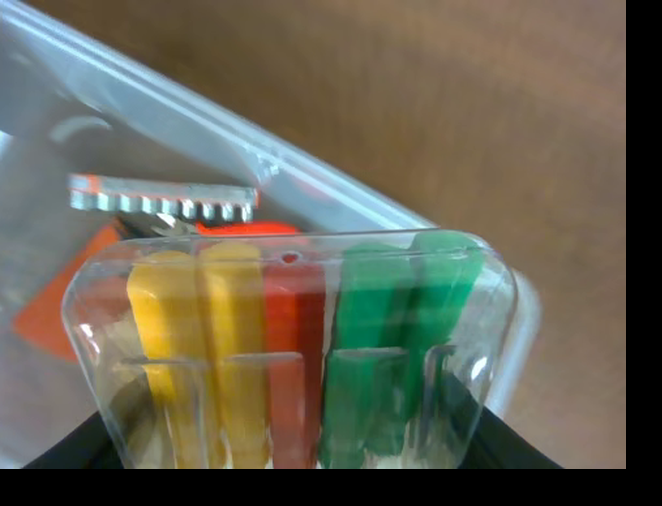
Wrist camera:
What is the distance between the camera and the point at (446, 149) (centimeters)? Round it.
~31 centimetres
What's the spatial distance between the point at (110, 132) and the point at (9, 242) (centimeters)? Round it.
~10 centimetres
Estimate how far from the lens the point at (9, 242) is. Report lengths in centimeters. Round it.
~28 centimetres
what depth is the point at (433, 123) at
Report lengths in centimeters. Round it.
~31 centimetres
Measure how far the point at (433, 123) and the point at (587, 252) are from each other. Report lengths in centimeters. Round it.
~15 centimetres
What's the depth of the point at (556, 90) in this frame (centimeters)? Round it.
~33 centimetres
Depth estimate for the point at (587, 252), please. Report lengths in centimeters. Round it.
~32 centimetres
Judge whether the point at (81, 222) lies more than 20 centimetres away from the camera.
yep
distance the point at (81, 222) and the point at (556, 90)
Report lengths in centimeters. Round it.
~36 centimetres
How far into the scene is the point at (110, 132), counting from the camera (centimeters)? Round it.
~29 centimetres
